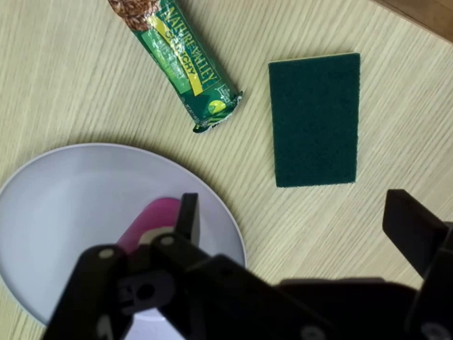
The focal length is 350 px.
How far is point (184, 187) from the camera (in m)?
0.330
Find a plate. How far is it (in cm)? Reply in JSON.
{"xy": [71, 199], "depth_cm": 34.3}
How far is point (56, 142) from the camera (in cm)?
32.7
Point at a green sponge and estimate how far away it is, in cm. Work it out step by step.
Location: (315, 83)
Opposite edges: (314, 57), (321, 184)
Apparent span = sqrt((321 - 314)^2 + (184 - 57)^2) = 127 px
Real span ≈ 10.7 cm
Distance from the camera = focal length * real span / apparent span = 350 * 10.7 / 127 = 29.5 cm
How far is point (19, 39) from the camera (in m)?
0.293
